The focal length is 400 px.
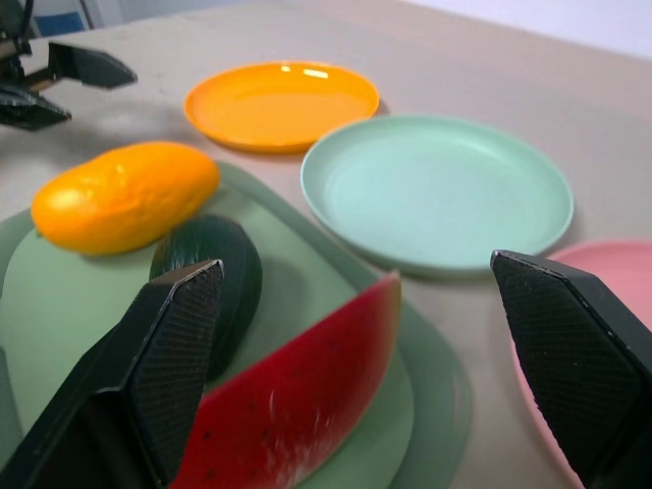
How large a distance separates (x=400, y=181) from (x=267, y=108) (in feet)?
0.63

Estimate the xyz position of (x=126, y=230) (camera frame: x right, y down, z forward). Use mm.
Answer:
(-115, -8, 237)

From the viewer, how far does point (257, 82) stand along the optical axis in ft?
1.58

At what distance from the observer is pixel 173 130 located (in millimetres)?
399

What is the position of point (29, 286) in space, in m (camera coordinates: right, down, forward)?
(-0.176, 0.026, 0.240)

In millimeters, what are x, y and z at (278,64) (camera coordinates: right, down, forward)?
(-51, -220, 489)

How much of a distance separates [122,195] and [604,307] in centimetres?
23.8

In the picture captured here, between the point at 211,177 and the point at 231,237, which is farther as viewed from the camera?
the point at 211,177

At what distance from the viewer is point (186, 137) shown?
0.39 meters

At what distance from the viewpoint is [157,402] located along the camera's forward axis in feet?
0.21

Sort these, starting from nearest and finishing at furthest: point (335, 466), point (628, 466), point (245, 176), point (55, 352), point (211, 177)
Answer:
point (628, 466), point (335, 466), point (55, 352), point (211, 177), point (245, 176)

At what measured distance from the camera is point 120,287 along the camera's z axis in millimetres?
238

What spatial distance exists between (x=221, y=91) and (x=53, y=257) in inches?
10.87

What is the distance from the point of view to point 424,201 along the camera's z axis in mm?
307

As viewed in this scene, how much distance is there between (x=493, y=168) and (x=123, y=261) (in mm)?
291

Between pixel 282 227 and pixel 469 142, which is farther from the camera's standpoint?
pixel 469 142

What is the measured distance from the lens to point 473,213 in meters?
0.29

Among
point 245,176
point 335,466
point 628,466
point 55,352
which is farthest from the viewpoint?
point 245,176

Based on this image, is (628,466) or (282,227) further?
(282,227)

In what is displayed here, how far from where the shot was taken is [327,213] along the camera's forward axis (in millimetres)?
292

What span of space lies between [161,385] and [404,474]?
133mm

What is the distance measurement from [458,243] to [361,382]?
0.15 meters

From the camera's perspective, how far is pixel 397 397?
7.30 inches
